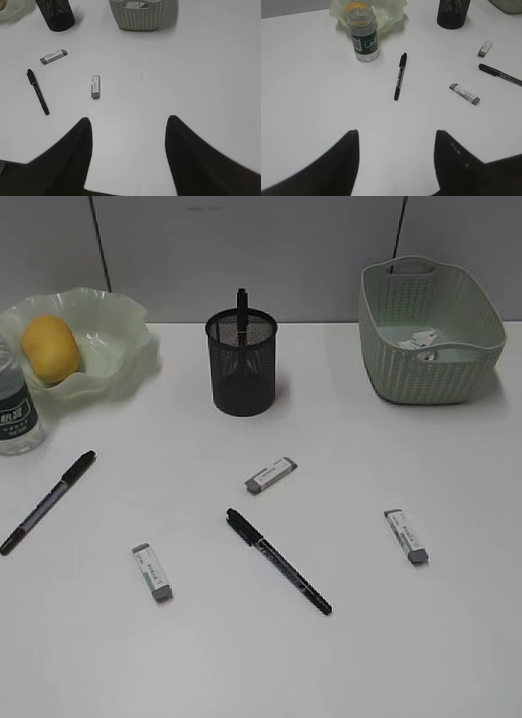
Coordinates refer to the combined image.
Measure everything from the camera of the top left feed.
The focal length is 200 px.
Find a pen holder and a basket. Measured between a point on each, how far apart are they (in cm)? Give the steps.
Pen holder: pixel (56, 14), depth ≈ 52.2 cm
Basket: pixel (141, 16), depth ≈ 47.7 cm
Offset in the image plane ≈ 21.9 cm
Depth offset = 52.2 - 47.7 = 4.5 cm
Distance = √(offset in the image plane² + depth offset²) = √(21.9² + 4.5²) = 22.4 cm
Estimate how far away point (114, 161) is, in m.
0.337
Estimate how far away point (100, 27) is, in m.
0.548
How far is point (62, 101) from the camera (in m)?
0.417
